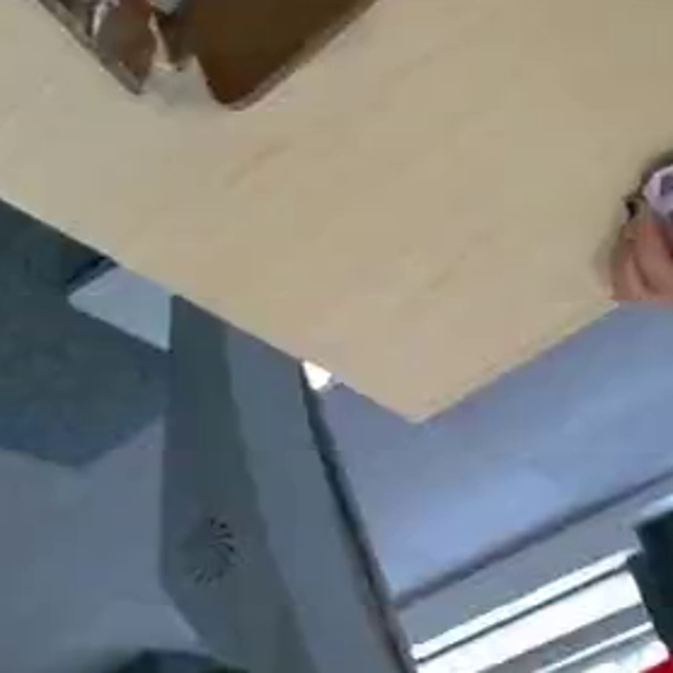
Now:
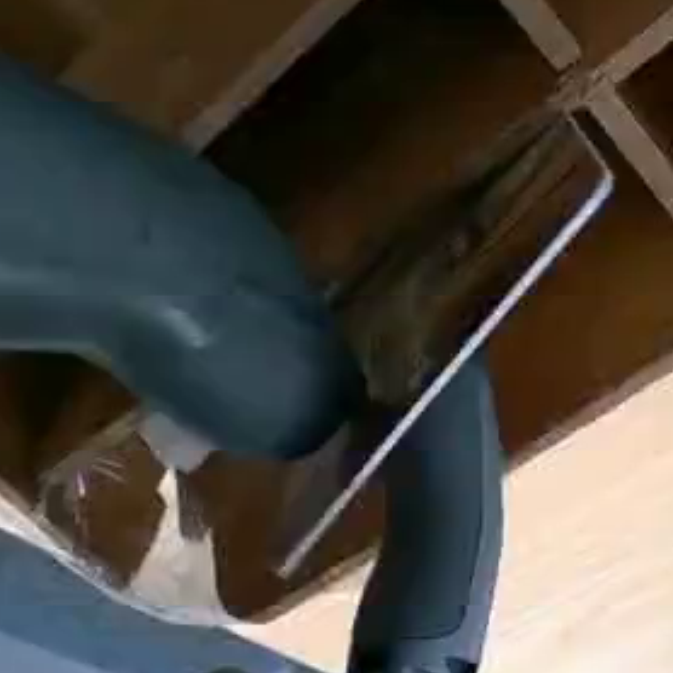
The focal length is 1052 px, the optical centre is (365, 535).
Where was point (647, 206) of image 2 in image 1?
out of view
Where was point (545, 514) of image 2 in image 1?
[416, 151]
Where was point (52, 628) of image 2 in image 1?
out of view
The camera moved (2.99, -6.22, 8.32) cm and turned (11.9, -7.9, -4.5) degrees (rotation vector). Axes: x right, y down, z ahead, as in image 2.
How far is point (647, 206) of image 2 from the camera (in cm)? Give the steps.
Same point in image 1: out of view, so can't triangulate
Depth by eye ≈ 14.8 cm
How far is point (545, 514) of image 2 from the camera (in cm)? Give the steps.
Same point in image 1: (416, 151)
Lens distortion: small
Corrected for the turn = (416, 151) rotated by (-11.9, 7.9, 4.5) degrees = (578, 390)
Disparity in y = 390 - 514 = -124 px
Pixels from centre = 390 - 535 = -145 px
Depth = (focal length × move down - pixels from centre × move ahead) / disparity = (1052 × (-6.22) - (-145) × 8.32) / (-124) = (-6543.44 - (-1206.4)) / (-124) = -5337.04 / (-124) = 43.0 cm
